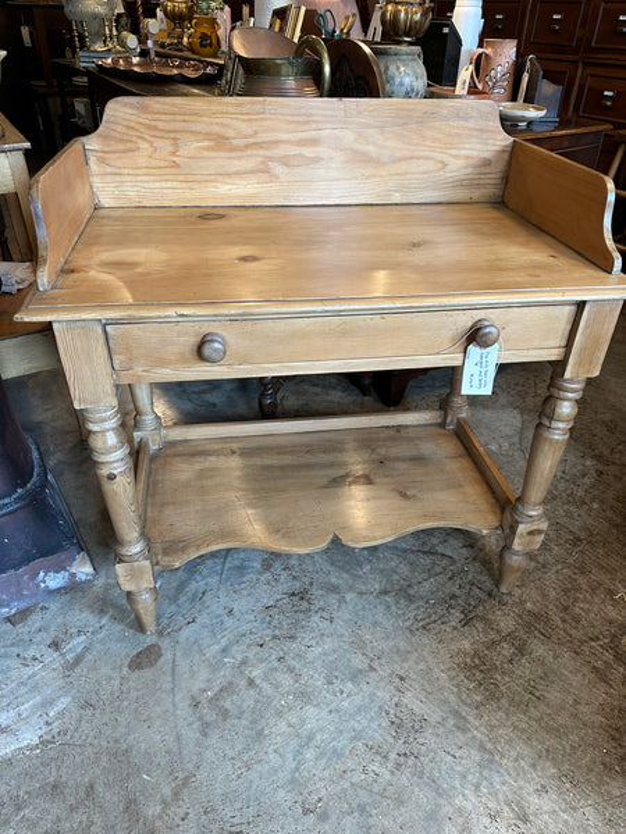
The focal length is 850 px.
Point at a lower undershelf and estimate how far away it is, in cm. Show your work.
Location: (312, 489)
Edges: (145, 501), (482, 478)
Size in pixels = √((482 − 145)² + (501 − 478)²) = 338 px
Real size ≈ 72.2 cm
Depth = focal length × real size ÷ size in pixels = 850 × 72.2 ÷ 338 = 181.6 cm
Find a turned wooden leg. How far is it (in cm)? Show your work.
Location: (124, 512)
Edges: (99, 409), (149, 631)
Size in pixels = √((149 − 99)² + (631 − 409)²) = 228 px
Real size ≈ 40.5 cm
Depth = focal length × real size ÷ size in pixels = 850 × 40.5 ÷ 228 = 151.0 cm
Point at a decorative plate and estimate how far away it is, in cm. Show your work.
Location: (160, 68)
Edges: (95, 64), (219, 72)
Size in pixels = √((219 − 95)² + (72 − 64)²) = 124 px
Real size ≈ 43.2 cm
Depth = focal length × real size ÷ size in pixels = 850 × 43.2 ÷ 124 = 296.1 cm
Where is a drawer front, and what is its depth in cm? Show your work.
Location: (328, 342)
Edges: (111, 355), (566, 330)
Size in pixels = √((566 − 111)² + (355 − 330)²) = 456 px
Real size ≈ 74.0 cm
Depth = focal length × real size ÷ size in pixels = 850 × 74.0 ÷ 456 = 137.9 cm
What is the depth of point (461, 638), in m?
1.73
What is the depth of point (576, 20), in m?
3.75
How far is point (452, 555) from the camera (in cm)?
193.4
